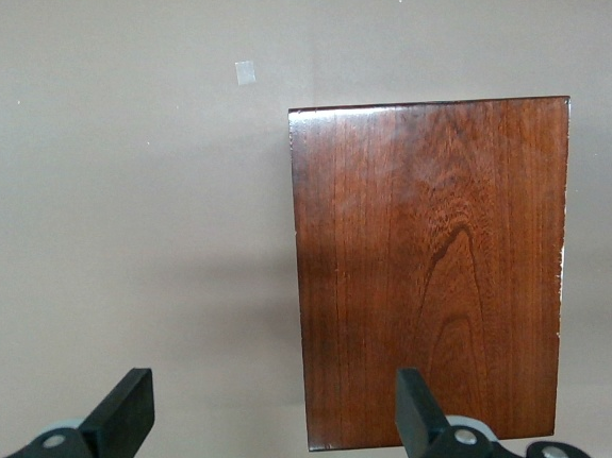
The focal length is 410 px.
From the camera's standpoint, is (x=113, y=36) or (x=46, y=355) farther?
(x=46, y=355)

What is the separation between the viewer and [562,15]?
560 mm

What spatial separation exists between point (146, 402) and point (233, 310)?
47.1 centimetres

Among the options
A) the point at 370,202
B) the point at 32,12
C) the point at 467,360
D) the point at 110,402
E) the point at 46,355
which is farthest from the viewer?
the point at 46,355

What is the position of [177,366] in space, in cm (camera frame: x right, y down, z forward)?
(-19.5, 20.8, 62.1)

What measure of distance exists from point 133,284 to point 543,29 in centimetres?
68.0

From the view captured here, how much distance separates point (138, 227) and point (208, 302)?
0.147m

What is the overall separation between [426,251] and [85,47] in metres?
0.514

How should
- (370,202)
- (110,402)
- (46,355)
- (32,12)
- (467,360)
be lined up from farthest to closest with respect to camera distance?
(46,355), (32,12), (467,360), (370,202), (110,402)

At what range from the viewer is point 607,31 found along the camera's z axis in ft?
1.854

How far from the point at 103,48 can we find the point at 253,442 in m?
0.619

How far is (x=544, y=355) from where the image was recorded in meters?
0.411

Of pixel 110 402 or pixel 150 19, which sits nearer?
pixel 110 402

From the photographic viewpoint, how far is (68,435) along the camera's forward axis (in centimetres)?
10.8

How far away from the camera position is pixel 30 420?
0.628m

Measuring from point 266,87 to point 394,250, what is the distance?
308 millimetres

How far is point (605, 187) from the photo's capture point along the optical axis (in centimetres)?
60.1

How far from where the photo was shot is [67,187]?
0.575 meters

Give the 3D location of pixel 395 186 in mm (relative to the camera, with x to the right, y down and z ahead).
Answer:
(82, -39, 378)

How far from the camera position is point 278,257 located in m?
0.601

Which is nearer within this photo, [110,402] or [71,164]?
[110,402]

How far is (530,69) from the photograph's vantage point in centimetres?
57.0

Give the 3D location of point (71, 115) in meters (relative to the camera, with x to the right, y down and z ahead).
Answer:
(-0.323, -0.157, 0.559)
